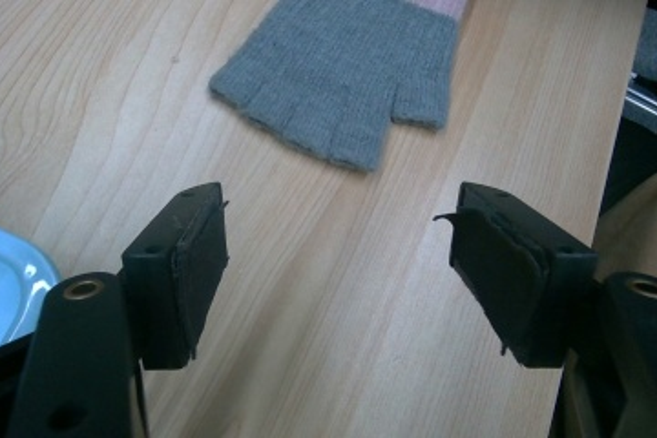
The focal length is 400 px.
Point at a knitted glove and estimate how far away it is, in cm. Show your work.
Position in the image: (338, 68)
Opposite edges: (210, 85), (448, 85)
Span in pixels = 448 − 210 = 238 px
Actual span ≈ 12.6 cm
Distance = focal length × actual span / span in pixels = 400 × 12.6 / 238 = 21.2 cm
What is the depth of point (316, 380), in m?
0.166
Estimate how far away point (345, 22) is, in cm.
22.2
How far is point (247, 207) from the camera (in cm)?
18.4
